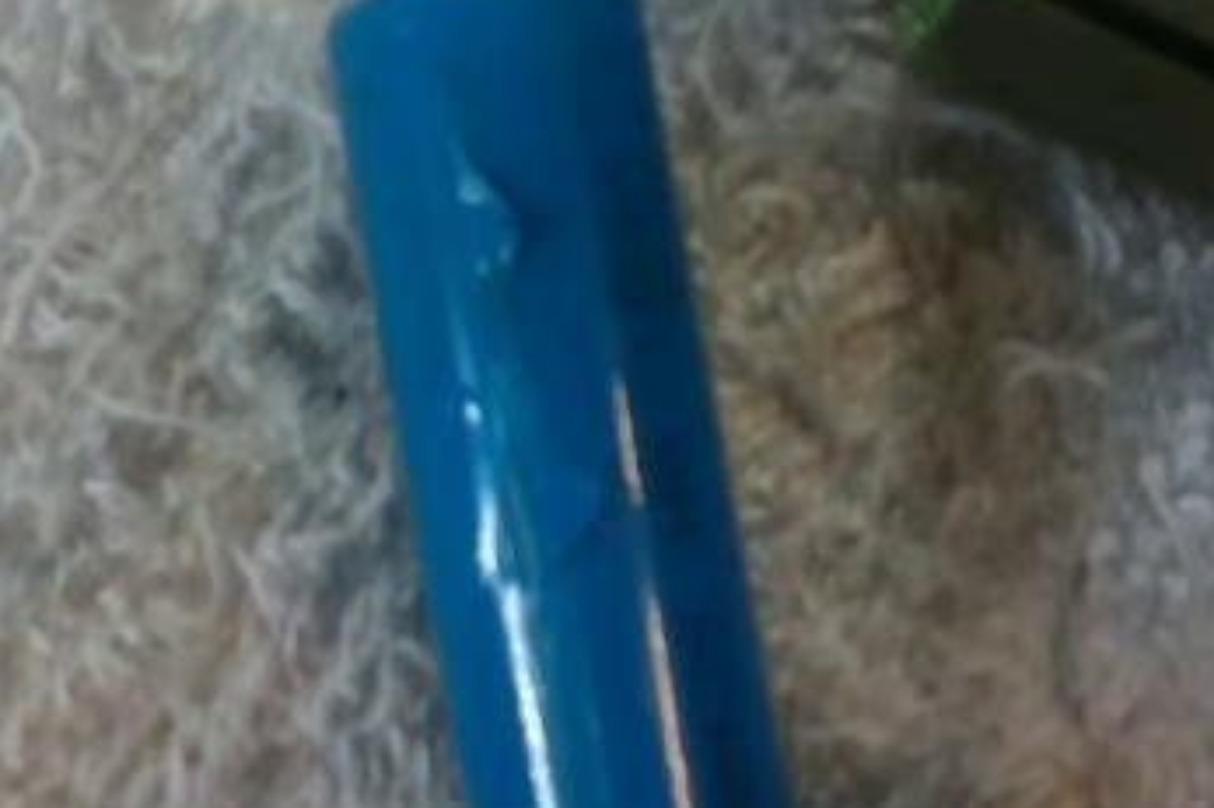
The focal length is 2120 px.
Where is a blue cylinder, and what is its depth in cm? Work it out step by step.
Pixel: (498, 89)
Edges: (430, 592), (736, 533)
Size in the image = sqrt((736 - 430)**2 + (592 - 533)**2) = 312 px
Real size ~ 1.7 cm
Distance = focal length * real size / size in the image = 2120 * 1.7 / 312 = 11.6 cm
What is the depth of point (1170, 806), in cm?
13.1
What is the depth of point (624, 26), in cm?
11.7
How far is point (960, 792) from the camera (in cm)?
13.0
